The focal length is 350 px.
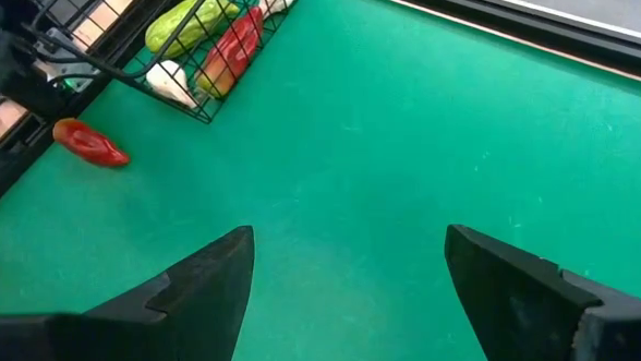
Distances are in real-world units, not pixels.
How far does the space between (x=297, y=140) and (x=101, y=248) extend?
0.256 metres

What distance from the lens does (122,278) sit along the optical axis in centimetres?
37.7

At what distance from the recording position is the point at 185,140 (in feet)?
1.408

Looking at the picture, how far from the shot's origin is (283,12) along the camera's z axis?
0.466 m

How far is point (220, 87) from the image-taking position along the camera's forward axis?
1.378 ft

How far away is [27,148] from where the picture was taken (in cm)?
49.4

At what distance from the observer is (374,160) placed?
1.120 feet

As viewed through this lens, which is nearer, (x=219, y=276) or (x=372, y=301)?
(x=219, y=276)

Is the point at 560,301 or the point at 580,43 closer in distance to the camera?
the point at 560,301

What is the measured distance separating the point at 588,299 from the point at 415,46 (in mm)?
363

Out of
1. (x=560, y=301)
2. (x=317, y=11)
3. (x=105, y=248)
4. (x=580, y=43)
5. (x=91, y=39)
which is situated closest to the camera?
(x=560, y=301)

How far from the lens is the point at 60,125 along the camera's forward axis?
420 mm

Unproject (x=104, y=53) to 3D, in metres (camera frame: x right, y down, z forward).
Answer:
(-0.329, -0.192, 0.535)

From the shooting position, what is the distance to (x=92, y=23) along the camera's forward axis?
0.570 metres

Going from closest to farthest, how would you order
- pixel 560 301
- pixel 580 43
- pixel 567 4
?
pixel 560 301 < pixel 580 43 < pixel 567 4

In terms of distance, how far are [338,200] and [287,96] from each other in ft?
0.478

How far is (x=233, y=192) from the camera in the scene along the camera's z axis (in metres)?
0.377

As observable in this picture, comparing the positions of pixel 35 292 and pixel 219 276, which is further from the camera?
pixel 35 292

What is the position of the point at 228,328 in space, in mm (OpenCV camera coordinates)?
(-22, 35, 84)

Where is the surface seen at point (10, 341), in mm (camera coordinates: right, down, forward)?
(-31, 16, 35)

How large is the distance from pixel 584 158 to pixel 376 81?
0.201 m

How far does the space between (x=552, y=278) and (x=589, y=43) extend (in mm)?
336

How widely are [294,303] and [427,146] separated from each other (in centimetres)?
18.7
